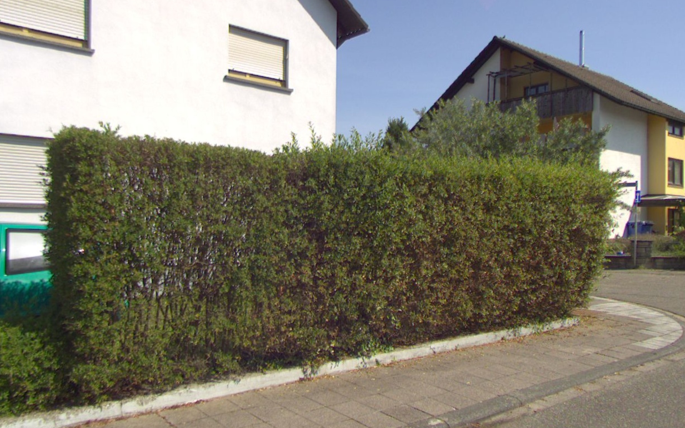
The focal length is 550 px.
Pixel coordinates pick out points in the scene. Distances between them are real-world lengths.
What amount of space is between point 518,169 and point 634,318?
373cm

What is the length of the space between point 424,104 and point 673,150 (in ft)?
79.4

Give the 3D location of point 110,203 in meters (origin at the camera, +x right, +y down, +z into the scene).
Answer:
(-1.68, -0.07, 3.84)

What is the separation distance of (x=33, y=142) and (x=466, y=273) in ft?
24.9

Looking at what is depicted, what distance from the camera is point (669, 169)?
29243 mm

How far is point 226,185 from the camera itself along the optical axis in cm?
464

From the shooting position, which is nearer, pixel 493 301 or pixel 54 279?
pixel 54 279

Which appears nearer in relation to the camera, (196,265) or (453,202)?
(196,265)

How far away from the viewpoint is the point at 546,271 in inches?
303

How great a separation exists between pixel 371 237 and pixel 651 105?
25.6 metres

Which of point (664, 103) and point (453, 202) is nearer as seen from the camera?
point (453, 202)

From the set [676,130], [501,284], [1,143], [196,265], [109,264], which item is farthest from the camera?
[676,130]

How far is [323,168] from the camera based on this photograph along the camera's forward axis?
504cm

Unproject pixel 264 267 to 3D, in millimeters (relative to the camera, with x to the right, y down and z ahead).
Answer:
(-684, 449, 4764)

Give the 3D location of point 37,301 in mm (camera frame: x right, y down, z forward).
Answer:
(-2636, 730, 4499)

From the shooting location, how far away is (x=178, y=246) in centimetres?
447

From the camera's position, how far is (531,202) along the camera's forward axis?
7.35 m

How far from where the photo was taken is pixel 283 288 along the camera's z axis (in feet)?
16.7

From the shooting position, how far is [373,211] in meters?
5.50

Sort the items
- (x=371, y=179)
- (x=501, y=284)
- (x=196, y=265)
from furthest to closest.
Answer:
(x=501, y=284) > (x=371, y=179) > (x=196, y=265)

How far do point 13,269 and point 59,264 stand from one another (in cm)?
145

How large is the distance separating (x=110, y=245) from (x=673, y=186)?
1225 inches

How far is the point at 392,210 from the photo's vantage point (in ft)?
18.6
